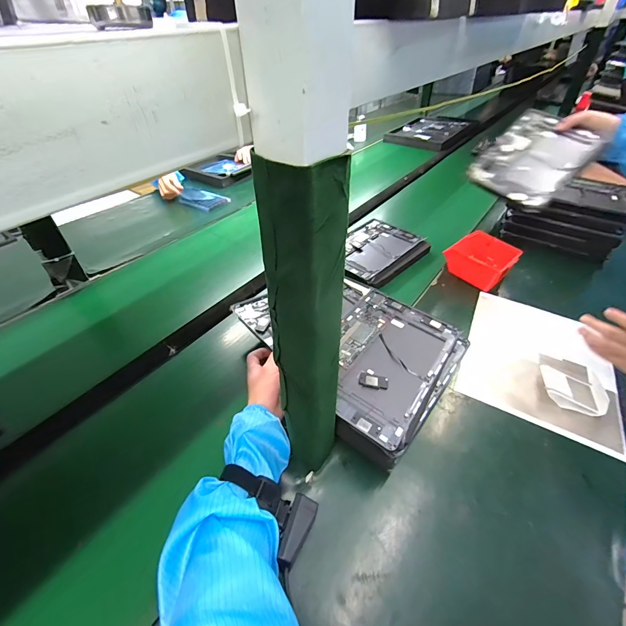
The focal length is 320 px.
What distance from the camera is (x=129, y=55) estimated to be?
0.122 meters

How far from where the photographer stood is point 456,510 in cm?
42.4

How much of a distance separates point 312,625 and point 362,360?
30.2cm

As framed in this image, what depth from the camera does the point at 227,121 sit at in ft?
0.548

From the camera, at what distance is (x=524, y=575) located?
387mm

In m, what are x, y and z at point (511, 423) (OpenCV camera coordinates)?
(0.312, 0.174, 0.510)

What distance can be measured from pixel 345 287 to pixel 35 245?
656 mm

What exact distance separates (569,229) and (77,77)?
1.055m

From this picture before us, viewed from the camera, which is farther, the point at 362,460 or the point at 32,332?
the point at 32,332

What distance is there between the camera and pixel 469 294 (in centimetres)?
72.9

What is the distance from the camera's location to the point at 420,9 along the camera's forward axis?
0.751 feet

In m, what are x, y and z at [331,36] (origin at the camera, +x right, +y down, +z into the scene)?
(0.008, -0.128, 0.150)

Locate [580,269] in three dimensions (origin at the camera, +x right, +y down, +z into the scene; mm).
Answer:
(737, -119, 894)

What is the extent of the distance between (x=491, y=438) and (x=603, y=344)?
271 millimetres

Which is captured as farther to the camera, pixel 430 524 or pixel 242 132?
pixel 430 524

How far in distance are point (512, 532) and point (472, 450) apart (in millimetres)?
103

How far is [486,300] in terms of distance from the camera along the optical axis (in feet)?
2.382

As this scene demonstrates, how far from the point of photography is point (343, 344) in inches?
19.68

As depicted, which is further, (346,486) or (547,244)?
(547,244)

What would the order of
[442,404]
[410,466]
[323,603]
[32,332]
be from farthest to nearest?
[32,332] → [442,404] → [410,466] → [323,603]

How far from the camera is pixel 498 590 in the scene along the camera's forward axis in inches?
14.71

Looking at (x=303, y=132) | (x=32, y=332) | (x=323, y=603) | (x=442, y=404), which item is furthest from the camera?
(x=32, y=332)

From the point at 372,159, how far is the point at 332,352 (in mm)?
1646
